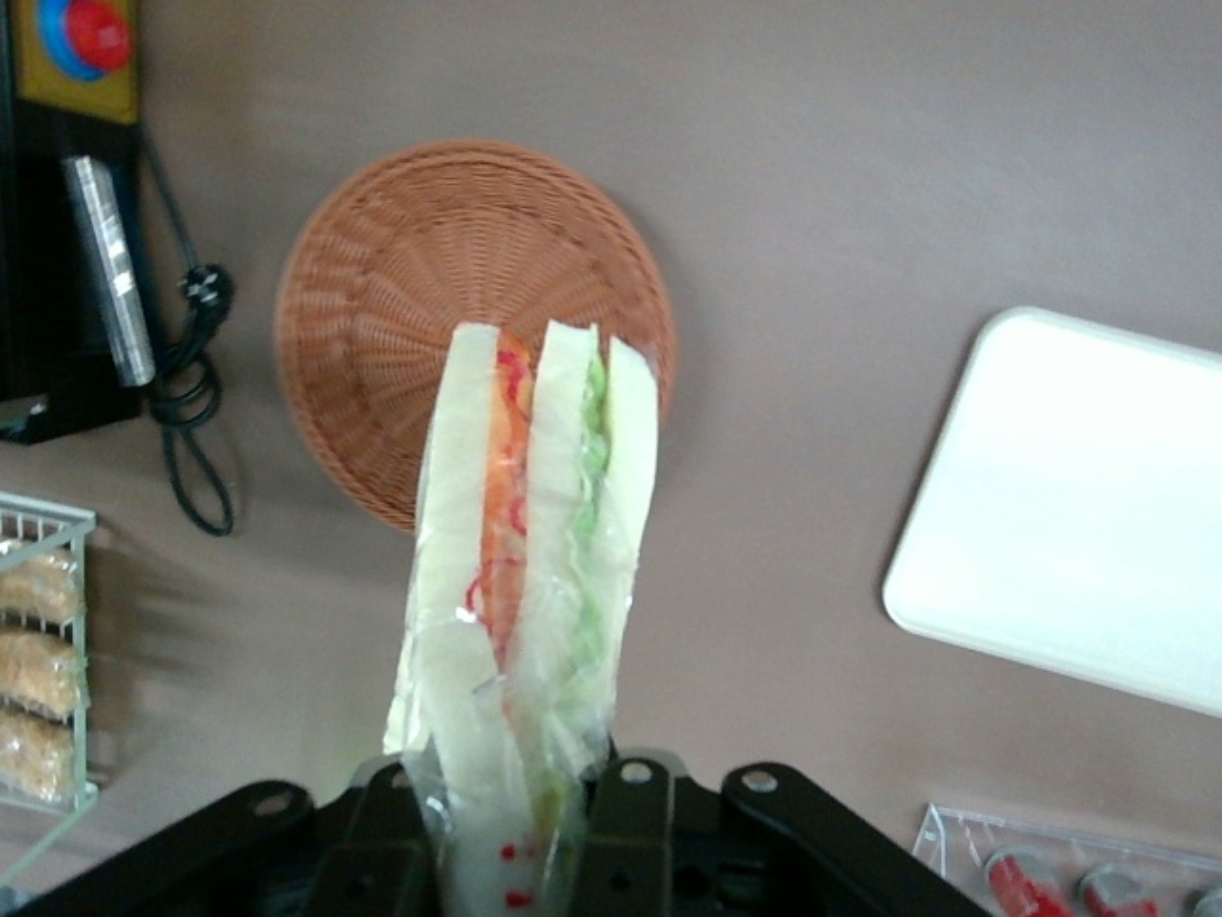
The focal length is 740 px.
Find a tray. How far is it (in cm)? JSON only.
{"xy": [1070, 507], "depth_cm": 57.3}
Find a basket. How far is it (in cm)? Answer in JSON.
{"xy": [401, 287], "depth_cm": 57.0}
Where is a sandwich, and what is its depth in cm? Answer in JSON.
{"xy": [527, 575], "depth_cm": 12.8}
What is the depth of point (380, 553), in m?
0.65
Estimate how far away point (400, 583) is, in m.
0.65
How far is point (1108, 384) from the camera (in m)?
0.55
